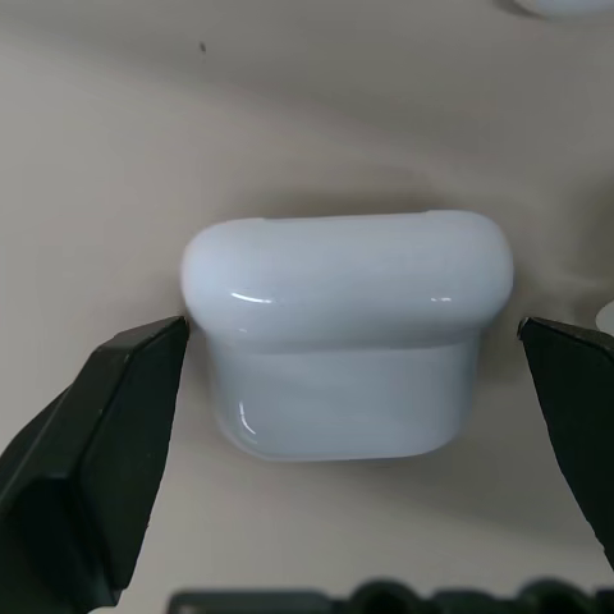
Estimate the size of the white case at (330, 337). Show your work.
Real span ≈ 4.7 cm
Edge pixels: (207, 343), (482, 331)
Span in the image = √((482 - 207)² + (343 - 331)²) = 275 px
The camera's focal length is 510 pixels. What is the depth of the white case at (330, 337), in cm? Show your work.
Distance from the camera = focal length · real span / span in the image = 510 · 4.7 / 275 = 8.7 cm
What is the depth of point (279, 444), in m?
0.092
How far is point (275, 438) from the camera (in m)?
0.092
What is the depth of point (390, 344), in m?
0.086
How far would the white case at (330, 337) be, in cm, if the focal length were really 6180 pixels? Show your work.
Distance from the camera = focal length · real span / span in the image = 6180 · 4.7 / 275 = 105.6 cm
